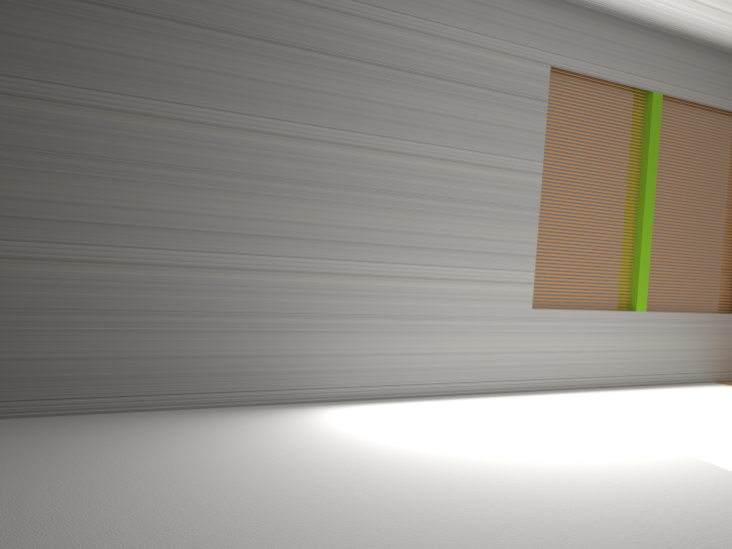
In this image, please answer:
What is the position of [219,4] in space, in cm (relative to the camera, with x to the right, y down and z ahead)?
(-89, -164, 533)

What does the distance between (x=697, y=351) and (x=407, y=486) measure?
5074mm

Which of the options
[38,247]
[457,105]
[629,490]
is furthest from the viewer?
[457,105]

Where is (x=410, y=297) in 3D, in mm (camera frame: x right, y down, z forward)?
(322, 166, 6302)

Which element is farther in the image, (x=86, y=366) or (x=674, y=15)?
(x=674, y=15)

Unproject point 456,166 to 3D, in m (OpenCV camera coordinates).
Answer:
(0.67, -0.80, 6.44)

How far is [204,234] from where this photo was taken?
540cm

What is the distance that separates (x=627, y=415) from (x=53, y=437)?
386 centimetres

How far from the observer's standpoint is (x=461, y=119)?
644cm

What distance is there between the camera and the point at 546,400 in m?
6.67

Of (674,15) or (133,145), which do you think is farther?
(674,15)

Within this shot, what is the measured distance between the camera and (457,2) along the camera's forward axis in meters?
6.34

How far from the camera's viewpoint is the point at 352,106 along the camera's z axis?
233 inches

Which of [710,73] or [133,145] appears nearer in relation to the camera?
[133,145]

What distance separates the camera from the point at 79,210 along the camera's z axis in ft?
16.3

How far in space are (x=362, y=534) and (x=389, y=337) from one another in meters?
2.91

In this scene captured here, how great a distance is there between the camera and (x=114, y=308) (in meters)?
5.13

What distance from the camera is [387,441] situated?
494cm

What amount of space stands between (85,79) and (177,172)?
73 centimetres

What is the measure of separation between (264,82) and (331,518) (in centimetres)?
300

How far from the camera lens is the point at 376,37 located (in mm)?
5975

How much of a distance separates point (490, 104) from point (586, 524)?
12.2 feet

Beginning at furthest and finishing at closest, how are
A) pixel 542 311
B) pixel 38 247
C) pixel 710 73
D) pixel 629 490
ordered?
pixel 710 73, pixel 542 311, pixel 38 247, pixel 629 490
